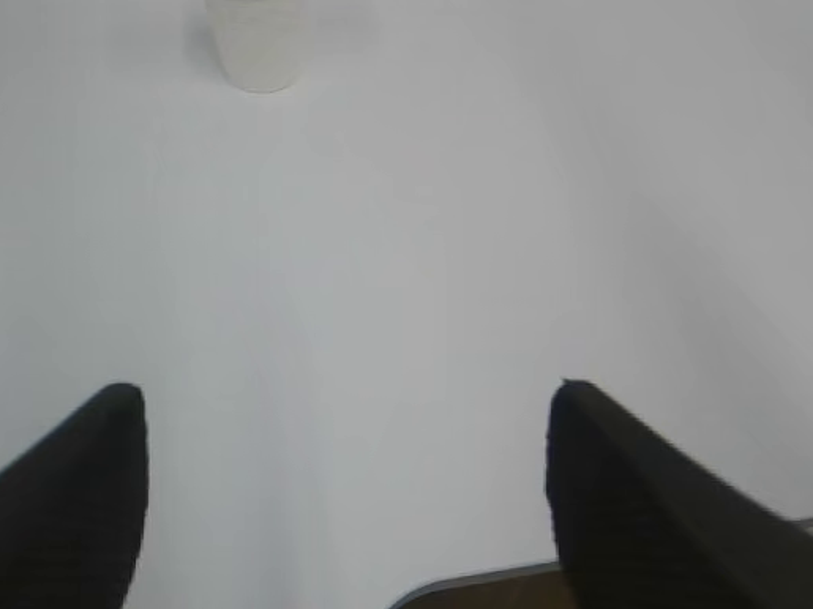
**Question:** Please say distance from gripper finger tip until the paper cup. Roughly is fine.
**Answer:** Approximately 390 mm

